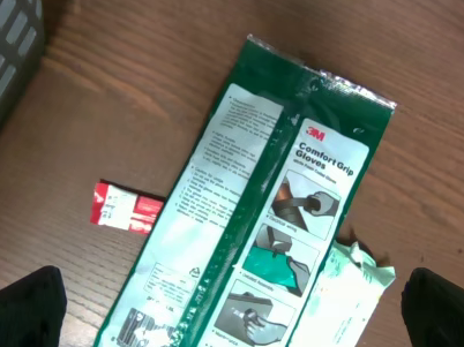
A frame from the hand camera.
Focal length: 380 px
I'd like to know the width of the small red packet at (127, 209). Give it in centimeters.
Roughly 3.1 centimeters.
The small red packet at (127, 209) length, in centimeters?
I'd guess 5.2 centimeters.
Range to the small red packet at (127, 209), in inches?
That's 12.0 inches.
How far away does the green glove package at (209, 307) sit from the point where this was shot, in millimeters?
The camera is 283 millimeters from the green glove package at (209, 307).
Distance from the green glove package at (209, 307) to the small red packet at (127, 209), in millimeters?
Estimated: 100 millimeters.
